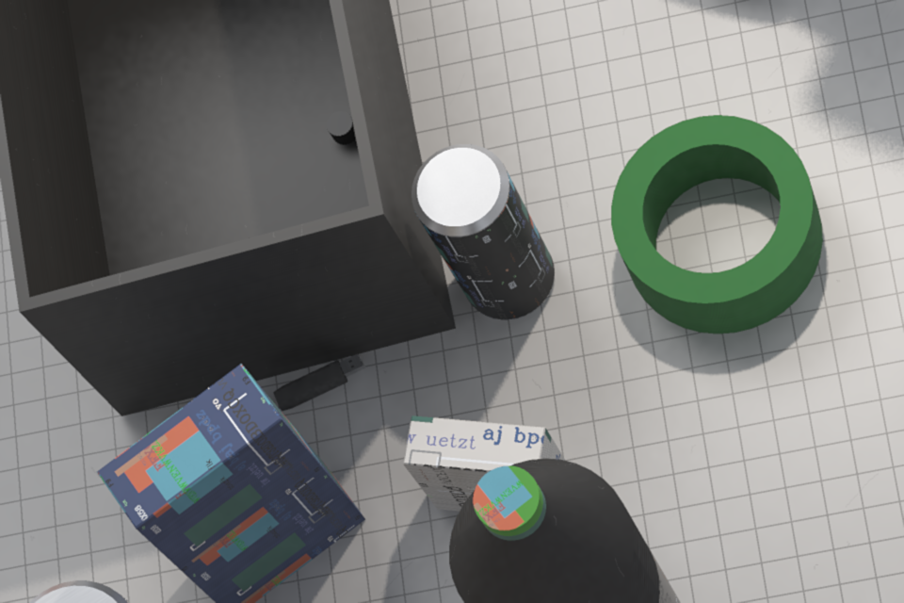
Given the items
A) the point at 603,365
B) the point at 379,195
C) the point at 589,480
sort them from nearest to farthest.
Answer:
1. the point at 589,480
2. the point at 379,195
3. the point at 603,365

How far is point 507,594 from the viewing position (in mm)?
1432

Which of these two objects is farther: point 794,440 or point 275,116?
point 275,116

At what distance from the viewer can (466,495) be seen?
66.66 inches

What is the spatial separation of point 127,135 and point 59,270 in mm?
163

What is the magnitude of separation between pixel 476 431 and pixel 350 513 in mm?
106

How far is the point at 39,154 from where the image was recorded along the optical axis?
1737 millimetres

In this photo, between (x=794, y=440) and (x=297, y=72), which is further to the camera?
(x=297, y=72)

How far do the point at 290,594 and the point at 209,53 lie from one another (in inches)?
13.42

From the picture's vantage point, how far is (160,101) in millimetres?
1859

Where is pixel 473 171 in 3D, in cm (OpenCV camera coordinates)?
(1.1, -6.9, 165.0)

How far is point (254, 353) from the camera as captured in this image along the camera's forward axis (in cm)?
174.7

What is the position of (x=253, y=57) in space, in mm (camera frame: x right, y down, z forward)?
(-118, -145, 1855)

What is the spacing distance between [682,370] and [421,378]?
0.486 ft

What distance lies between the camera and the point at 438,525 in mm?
1727

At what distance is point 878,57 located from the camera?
1.769m

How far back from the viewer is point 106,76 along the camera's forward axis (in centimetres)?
187.3

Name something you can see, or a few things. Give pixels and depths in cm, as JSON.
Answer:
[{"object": "bottle", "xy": [551, 541], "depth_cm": 141.2}, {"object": "can", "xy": [483, 231], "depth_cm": 164.4}]
